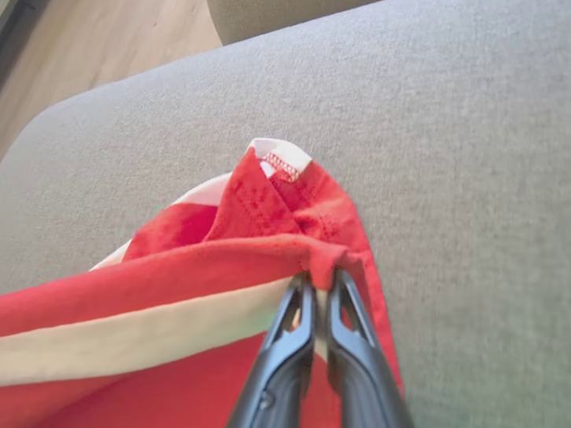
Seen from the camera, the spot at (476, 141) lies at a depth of 16.6 cm.
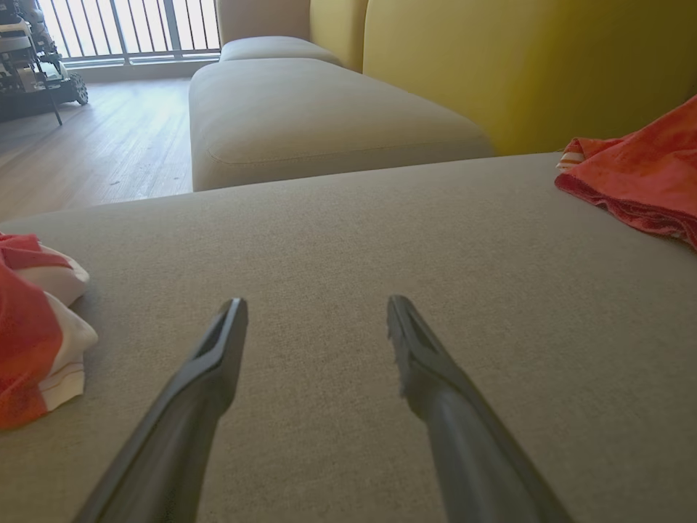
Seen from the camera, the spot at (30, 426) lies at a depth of 14.6 cm.
